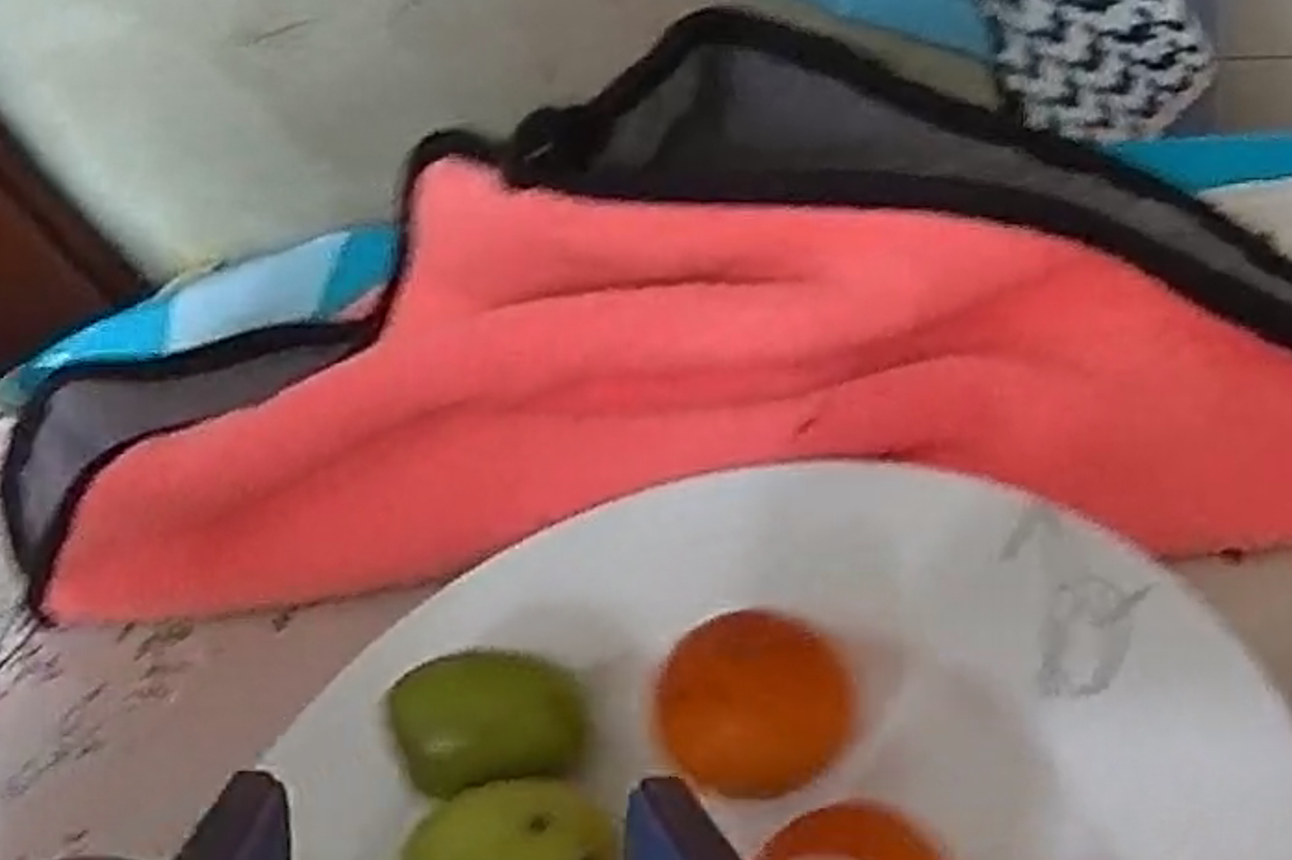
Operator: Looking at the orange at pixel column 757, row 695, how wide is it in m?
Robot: About 0.031 m.
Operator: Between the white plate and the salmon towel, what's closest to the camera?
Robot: The white plate.
